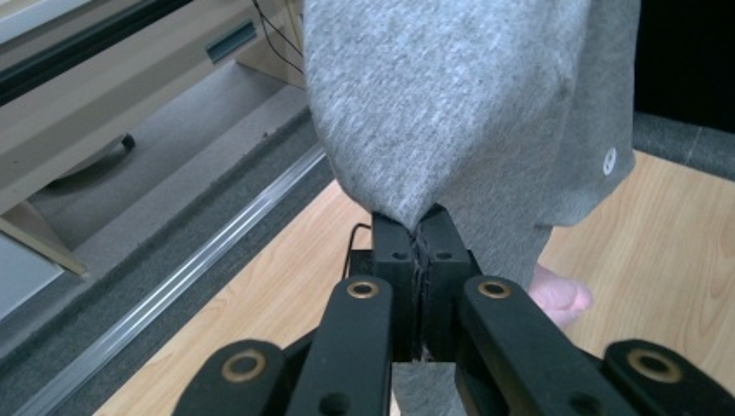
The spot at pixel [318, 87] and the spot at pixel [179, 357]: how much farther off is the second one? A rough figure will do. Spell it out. thirty-four centimetres
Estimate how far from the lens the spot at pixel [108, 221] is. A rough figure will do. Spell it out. one hundred forty centimetres
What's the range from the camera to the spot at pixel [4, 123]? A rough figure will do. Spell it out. ninety-six centimetres
